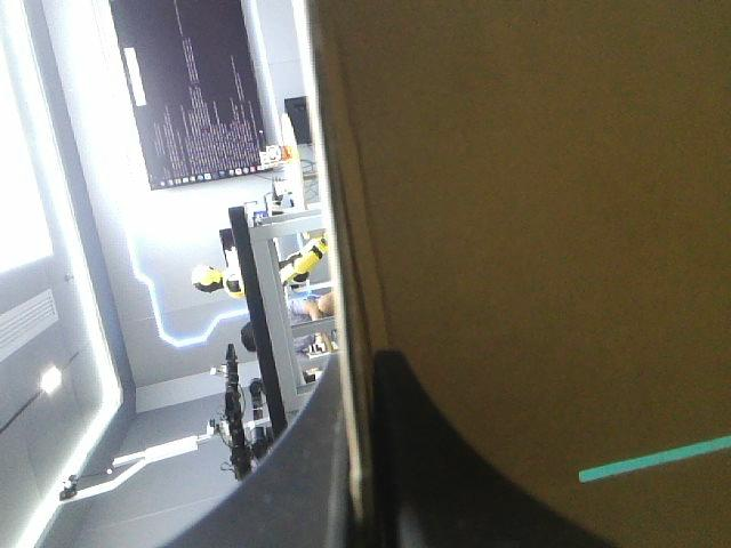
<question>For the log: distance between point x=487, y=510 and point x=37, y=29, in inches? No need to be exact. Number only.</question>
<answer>140</answer>
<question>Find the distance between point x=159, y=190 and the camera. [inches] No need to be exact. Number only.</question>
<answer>130</answer>
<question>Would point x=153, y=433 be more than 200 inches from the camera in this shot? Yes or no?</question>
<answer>No.</answer>
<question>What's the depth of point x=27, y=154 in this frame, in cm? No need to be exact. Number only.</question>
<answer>286</answer>
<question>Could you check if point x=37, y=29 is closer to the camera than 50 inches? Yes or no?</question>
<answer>No.</answer>
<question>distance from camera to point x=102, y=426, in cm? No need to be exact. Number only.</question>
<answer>310</answer>
